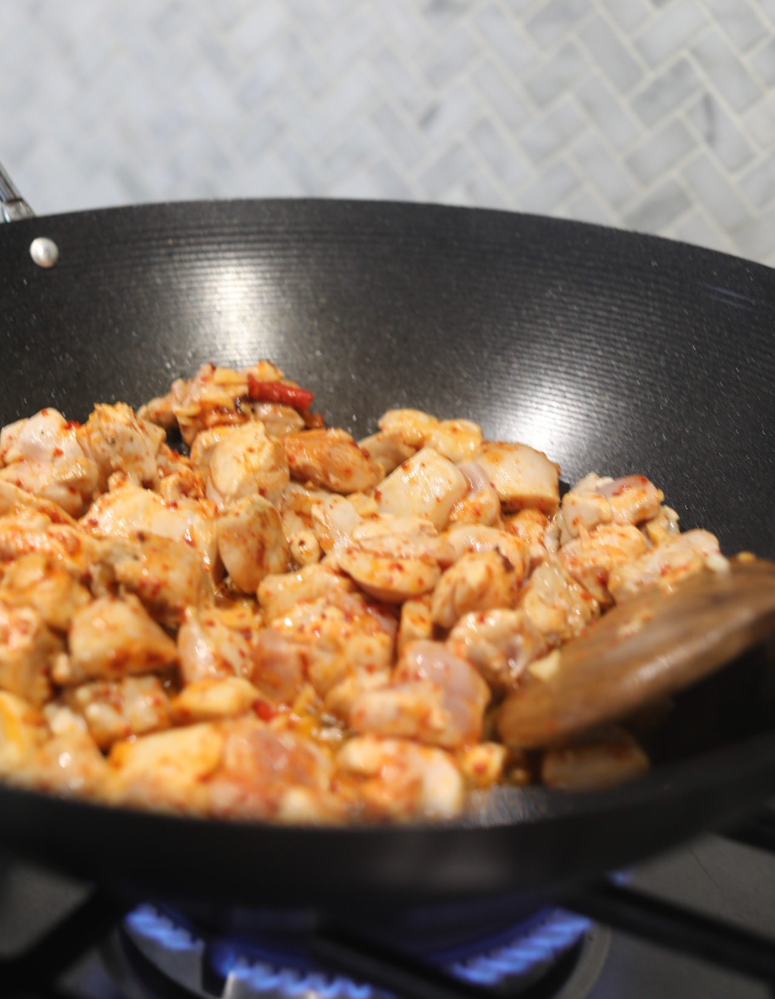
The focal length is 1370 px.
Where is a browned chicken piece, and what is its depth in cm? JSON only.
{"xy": [114, 642], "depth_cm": 40.1}
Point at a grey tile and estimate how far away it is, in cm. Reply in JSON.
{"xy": [726, 71], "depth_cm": 66.4}
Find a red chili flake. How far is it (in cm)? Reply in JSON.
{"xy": [279, 393], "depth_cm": 54.5}
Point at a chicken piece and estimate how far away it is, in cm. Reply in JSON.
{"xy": [425, 699], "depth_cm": 39.6}
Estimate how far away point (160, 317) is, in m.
0.563
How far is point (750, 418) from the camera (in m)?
0.507
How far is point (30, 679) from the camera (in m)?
0.402
